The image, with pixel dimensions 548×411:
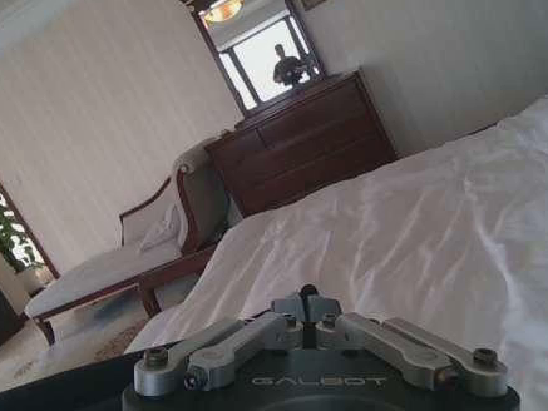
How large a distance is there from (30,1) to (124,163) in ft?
4.618

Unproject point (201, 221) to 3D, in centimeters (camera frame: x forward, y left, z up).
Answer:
(339.1, 49.9, -10.8)

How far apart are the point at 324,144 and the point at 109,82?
183.3 cm

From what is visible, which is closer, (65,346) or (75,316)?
(65,346)

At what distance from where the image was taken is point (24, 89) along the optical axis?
401.2cm

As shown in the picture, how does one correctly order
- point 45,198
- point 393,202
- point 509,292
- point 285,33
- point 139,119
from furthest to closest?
point 45,198
point 139,119
point 285,33
point 393,202
point 509,292

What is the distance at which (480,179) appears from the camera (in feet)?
4.076

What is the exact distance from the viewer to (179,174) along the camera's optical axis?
3.202 m

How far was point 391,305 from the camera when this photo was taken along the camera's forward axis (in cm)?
86.7

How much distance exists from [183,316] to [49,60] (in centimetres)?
335.8

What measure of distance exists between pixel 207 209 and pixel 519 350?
295.3 centimetres

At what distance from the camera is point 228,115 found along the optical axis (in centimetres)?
376.3

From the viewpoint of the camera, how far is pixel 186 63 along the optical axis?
369.1 cm

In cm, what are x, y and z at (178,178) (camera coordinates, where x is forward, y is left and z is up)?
(321.0, 62.0, 17.6)

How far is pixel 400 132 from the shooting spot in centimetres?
356.3

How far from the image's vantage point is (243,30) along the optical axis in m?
3.496

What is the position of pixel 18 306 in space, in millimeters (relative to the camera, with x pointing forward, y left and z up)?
(5032, 2607, -1030)

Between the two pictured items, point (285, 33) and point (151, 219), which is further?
point (151, 219)

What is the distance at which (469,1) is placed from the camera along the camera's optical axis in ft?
10.470

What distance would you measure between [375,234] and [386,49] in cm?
253.4

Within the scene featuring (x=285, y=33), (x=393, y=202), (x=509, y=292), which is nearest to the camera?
(x=509, y=292)

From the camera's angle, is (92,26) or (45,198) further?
(45,198)

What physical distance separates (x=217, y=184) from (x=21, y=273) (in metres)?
2.977
